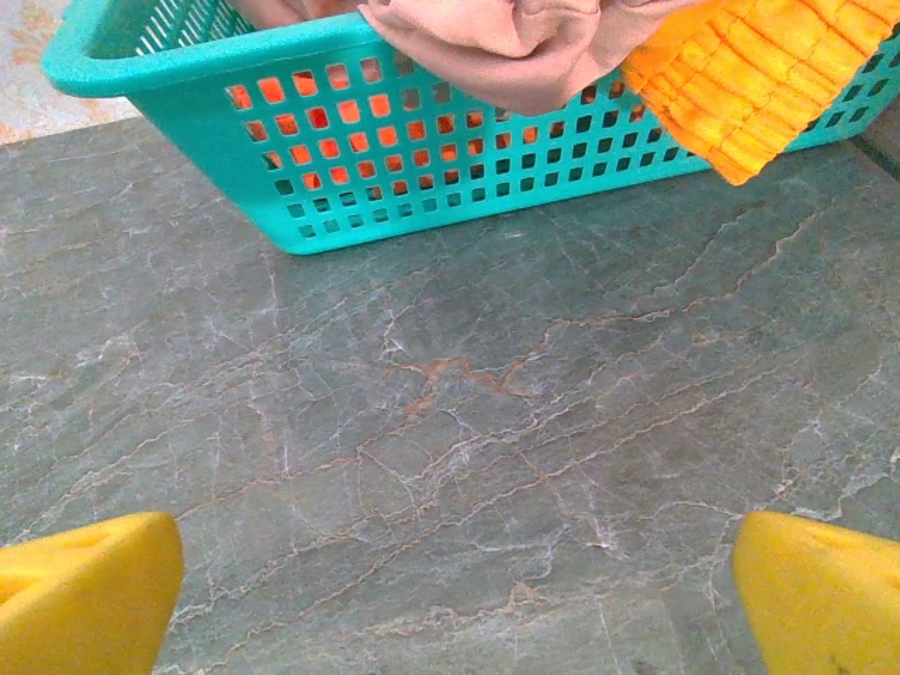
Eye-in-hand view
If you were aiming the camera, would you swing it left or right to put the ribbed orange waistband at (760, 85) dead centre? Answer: right
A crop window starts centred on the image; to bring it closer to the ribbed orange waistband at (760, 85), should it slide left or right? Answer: right
